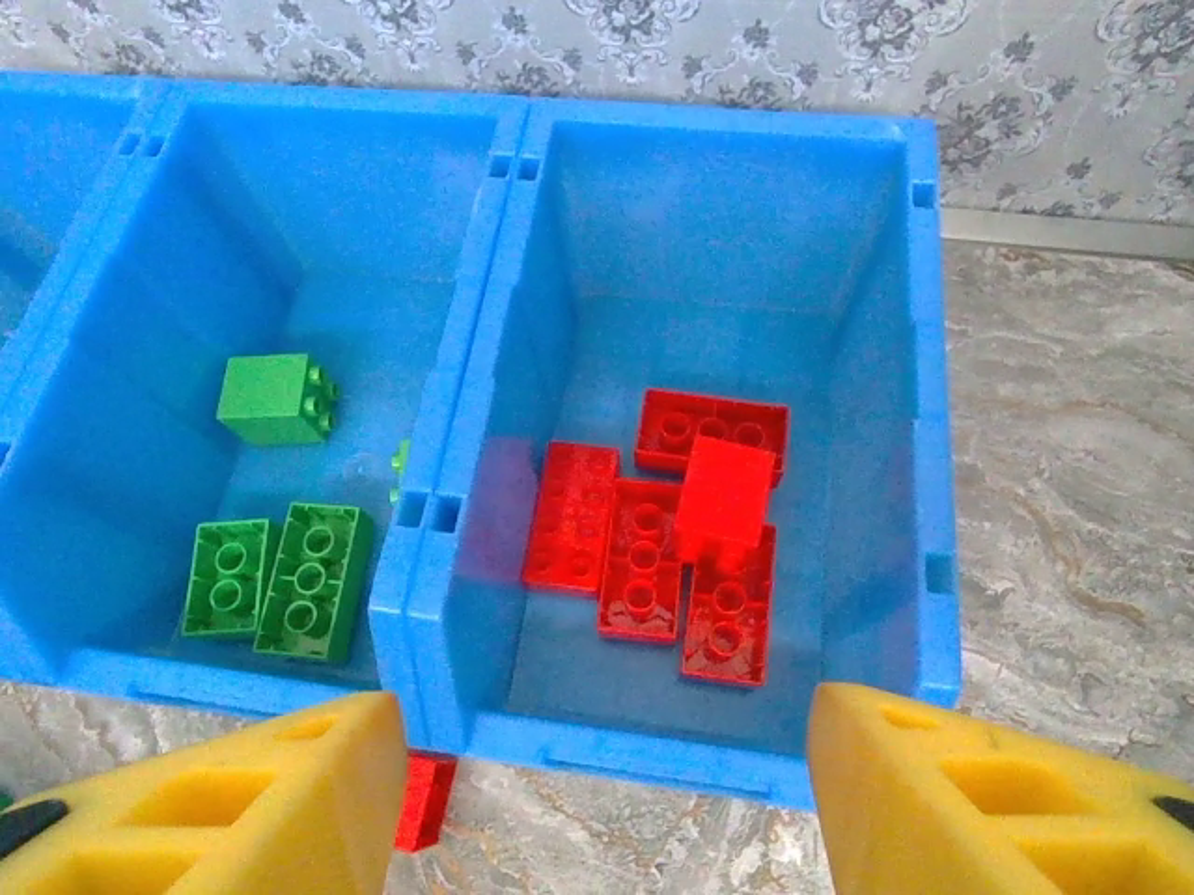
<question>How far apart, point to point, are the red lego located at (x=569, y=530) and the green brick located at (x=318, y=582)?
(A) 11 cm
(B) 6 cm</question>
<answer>A</answer>
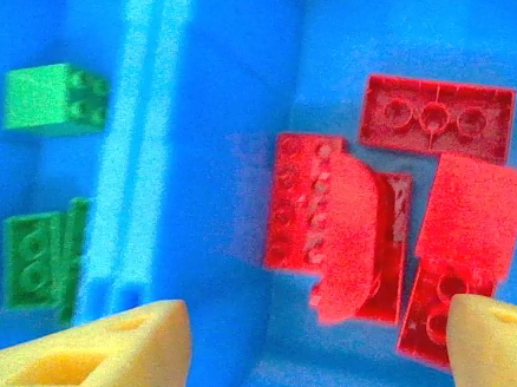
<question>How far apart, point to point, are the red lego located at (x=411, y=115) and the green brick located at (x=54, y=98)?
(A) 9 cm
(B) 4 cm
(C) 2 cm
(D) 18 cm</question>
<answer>D</answer>
